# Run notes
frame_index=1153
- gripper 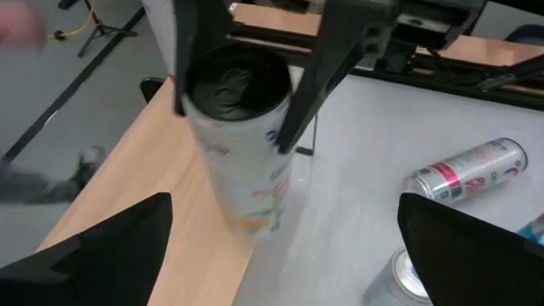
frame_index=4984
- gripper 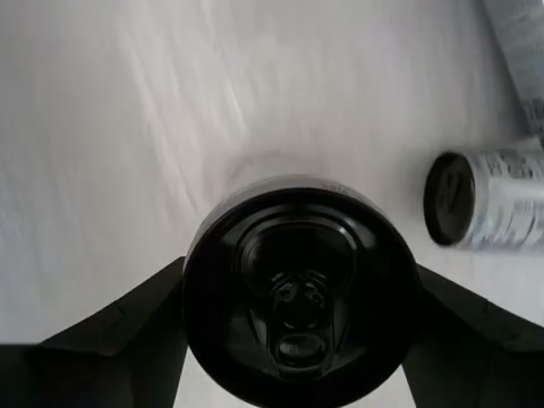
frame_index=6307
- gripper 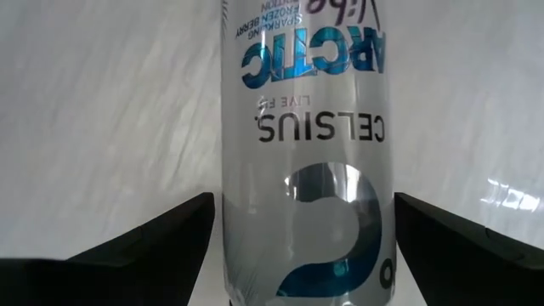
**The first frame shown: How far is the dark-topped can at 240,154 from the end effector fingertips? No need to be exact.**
3 in

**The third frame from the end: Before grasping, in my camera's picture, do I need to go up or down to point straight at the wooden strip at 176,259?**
down

